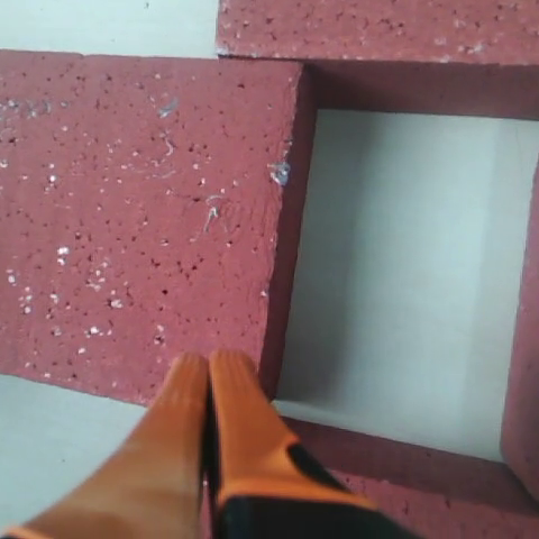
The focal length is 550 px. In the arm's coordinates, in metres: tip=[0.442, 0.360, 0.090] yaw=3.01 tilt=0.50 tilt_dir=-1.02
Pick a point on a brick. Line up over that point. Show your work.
Brick: pixel (74, 218)
Where the gripper would land: (274, 347)
Error right in the picture ≈ -0.072 m
Error up in the picture ≈ 0.043 m
Picture right, in the arm's axes = (cos(yaw), sin(yaw)) = (cos(3.01), sin(3.01)) = (-0.991, 0.131)
Picture up, in the arm's axes = (-sin(yaw), cos(yaw)) = (-0.131, -0.991)
Move = error right · picture right + error up · picture up = -0.072 · (-0.991, 0.131) + 0.043 · (-0.131, -0.991) = (0.066, -0.052) m
Target = tip + move = (0.442, 0.360) + (0.066, -0.052) = (0.508, 0.308) m
Distance to move = √(0.066² + (-0.052)²) = 0.084 m
Already lined up (within 0.02 m)? 0.084 ≥ 0.02, so no
